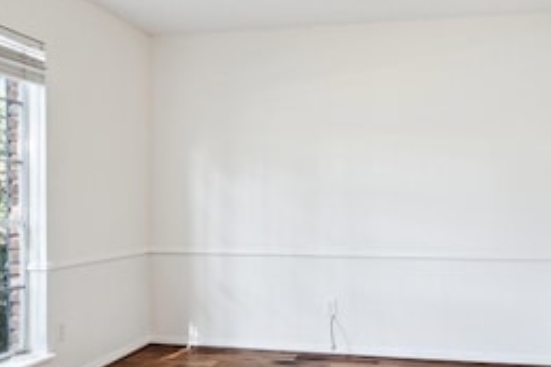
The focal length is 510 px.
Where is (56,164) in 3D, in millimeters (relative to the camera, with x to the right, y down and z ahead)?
(-1362, -109, 3459)

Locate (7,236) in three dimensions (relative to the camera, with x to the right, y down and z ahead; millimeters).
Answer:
(-1578, 333, 3278)

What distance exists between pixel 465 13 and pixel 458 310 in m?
2.25

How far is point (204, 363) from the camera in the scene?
3867mm

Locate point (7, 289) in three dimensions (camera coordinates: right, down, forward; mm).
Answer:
(-1567, 649, 3242)

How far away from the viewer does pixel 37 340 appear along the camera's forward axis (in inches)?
132

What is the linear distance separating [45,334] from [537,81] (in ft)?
12.5

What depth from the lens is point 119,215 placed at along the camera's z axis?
13.4 ft

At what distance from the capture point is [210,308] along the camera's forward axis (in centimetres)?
433

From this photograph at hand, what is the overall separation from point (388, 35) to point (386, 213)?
4.58 ft

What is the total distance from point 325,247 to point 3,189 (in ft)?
7.34

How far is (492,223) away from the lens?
3.70m

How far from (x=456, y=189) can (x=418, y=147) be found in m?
0.44

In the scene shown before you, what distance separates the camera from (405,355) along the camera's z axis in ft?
12.6

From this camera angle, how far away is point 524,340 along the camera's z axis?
142 inches

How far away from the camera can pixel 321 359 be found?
12.7 ft

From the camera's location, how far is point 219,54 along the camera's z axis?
437 cm

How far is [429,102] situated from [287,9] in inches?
50.2
